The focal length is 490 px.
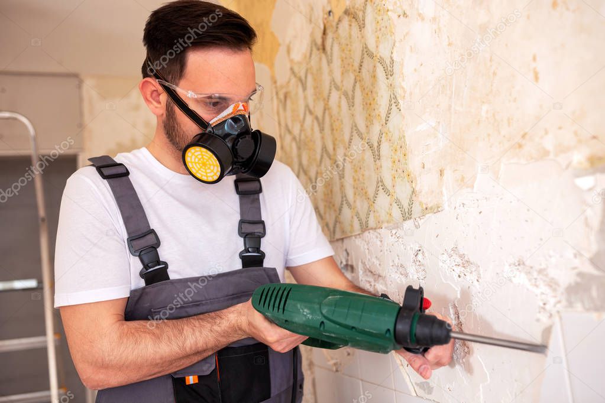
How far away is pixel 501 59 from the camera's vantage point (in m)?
0.94

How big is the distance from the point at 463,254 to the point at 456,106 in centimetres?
33

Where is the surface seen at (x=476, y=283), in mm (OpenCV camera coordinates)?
(366, 173, 1027)

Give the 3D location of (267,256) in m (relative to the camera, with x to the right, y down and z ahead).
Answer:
(-0.10, 0.16, 1.39)

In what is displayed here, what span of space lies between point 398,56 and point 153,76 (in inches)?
26.4

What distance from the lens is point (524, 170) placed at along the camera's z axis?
0.90 meters

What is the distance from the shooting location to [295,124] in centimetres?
216

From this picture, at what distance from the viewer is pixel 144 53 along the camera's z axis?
3350 millimetres

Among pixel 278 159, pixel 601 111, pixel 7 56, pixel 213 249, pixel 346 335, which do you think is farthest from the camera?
pixel 7 56

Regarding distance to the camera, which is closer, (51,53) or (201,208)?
(201,208)

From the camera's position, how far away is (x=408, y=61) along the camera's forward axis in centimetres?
123

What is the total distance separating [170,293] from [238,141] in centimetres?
42

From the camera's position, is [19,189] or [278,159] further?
[19,189]

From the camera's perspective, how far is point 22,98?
10.7 ft

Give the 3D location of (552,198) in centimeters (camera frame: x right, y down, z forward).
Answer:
(43, -1, 84)

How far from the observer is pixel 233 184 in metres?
1.43

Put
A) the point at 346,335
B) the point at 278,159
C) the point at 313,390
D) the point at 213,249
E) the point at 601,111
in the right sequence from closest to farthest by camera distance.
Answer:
the point at 601,111 < the point at 346,335 < the point at 213,249 < the point at 313,390 < the point at 278,159

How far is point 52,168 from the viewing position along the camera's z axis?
11.6 feet

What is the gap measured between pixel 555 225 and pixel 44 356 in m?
3.61

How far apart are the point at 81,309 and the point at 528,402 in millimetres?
951

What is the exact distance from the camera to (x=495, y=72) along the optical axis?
3.12 ft

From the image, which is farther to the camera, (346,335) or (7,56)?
(7,56)

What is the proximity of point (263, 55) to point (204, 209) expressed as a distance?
1464mm
